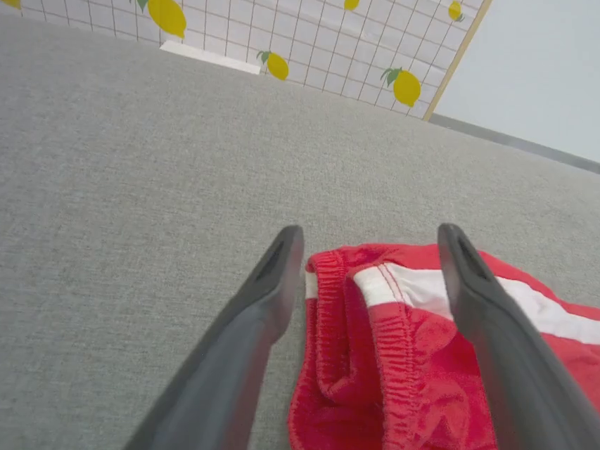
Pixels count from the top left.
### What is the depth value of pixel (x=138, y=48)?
36.7 centimetres

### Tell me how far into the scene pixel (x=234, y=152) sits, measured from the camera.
27.9 centimetres

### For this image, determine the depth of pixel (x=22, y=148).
24.3 centimetres

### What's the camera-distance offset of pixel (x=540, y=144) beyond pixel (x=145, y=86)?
81.1 centimetres

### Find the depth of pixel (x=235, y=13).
78.7 centimetres

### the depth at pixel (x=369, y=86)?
87.9 centimetres

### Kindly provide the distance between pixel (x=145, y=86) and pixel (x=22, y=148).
11.5 centimetres

